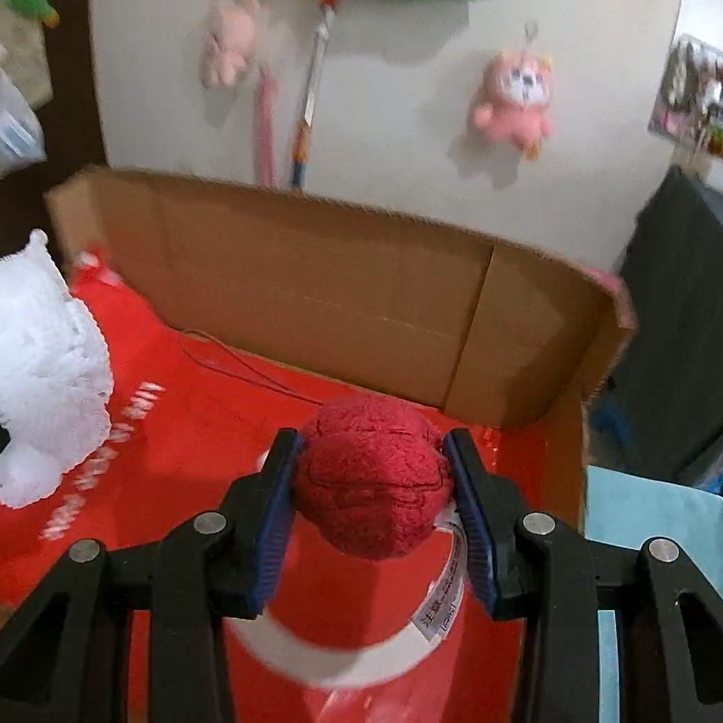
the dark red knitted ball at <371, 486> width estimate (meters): 0.033
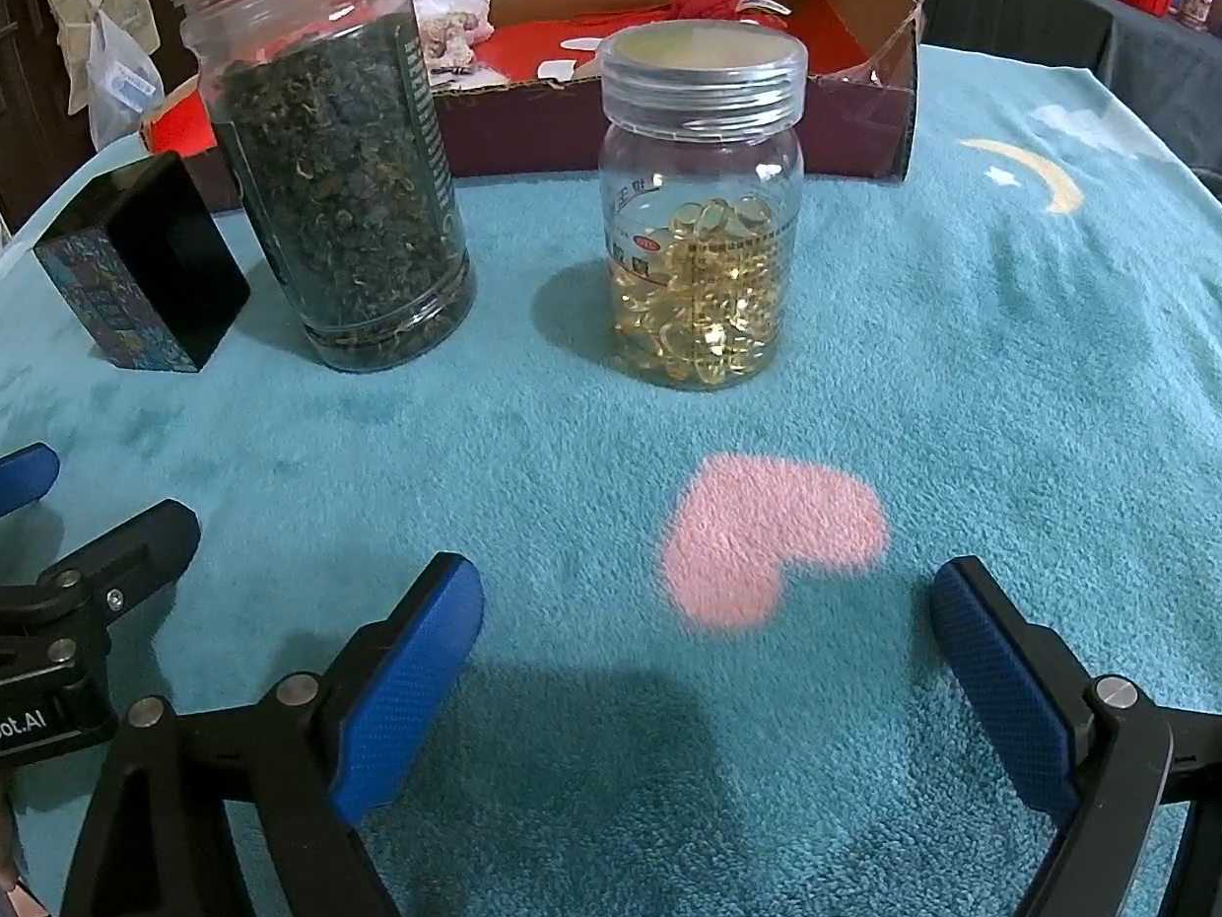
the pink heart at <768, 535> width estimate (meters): 0.044
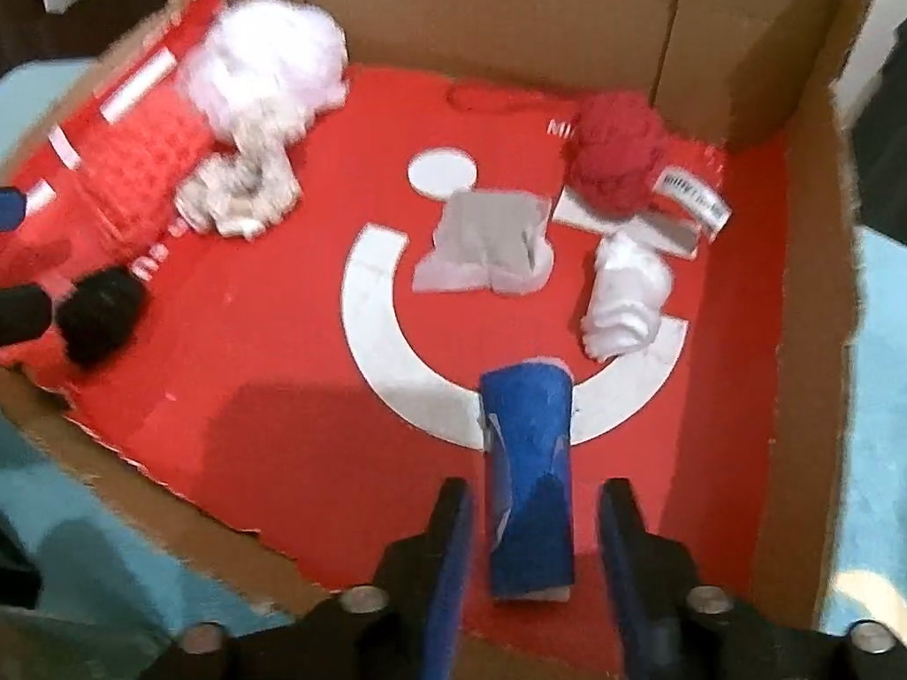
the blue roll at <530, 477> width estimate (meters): 0.025
